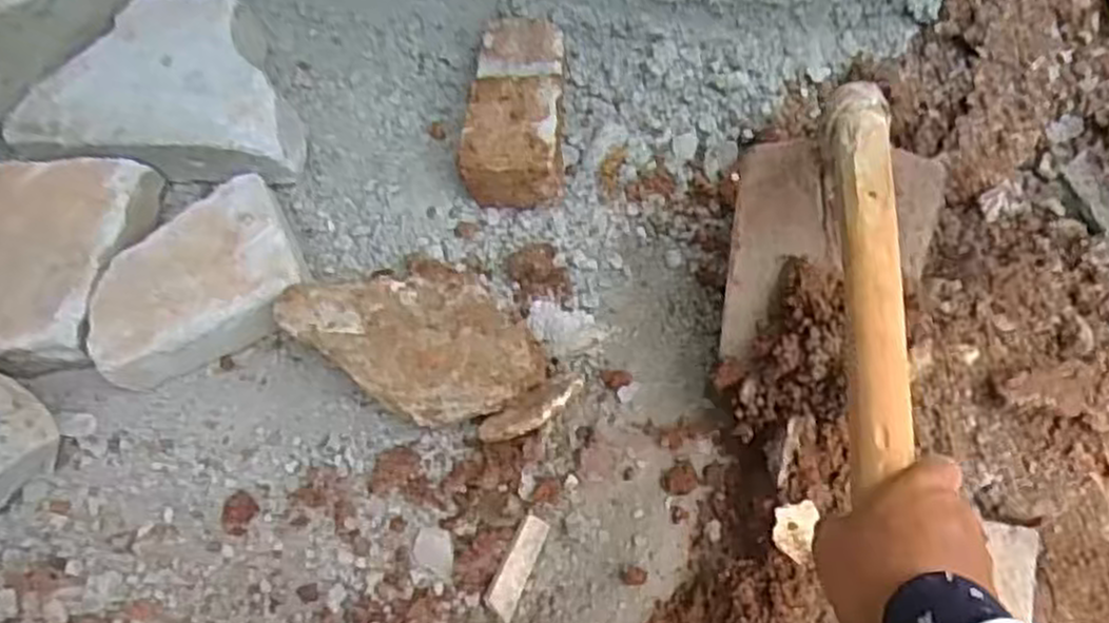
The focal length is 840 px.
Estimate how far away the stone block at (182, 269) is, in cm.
81.5
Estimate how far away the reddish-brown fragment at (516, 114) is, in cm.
90.2
